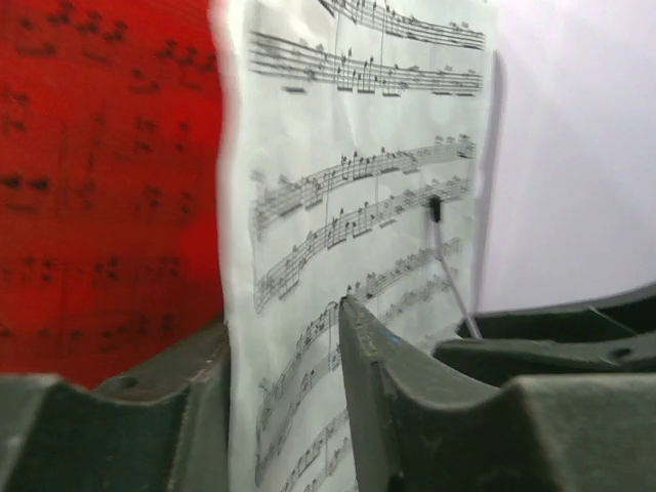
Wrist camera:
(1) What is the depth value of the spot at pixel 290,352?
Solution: It's 137mm away.
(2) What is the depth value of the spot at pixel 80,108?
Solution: It's 94mm away.
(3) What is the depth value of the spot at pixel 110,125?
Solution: It's 99mm away.
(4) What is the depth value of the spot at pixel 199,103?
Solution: It's 114mm away.
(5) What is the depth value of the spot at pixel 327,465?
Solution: It's 171mm away.
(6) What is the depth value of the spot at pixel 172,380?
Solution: It's 75mm away.
